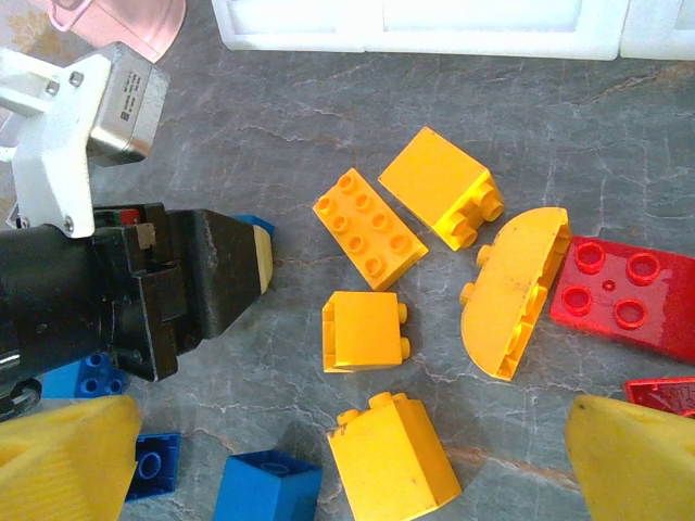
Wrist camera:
With the origin at the blue lego @ (268, 485) and x increasing to the right in the image, is the blue brick @ (88, 379)'s x coordinate negative or positive?
negative
If the camera swivels sideways, in which direction, right or left, does the blue brick @ (88, 379) get centred before it is lost?
left
Starting a slow downward pan at the top of the picture, which would a viewer see before the other: the blue lego @ (268, 485) or the blue brick @ (88, 379)?
the blue brick
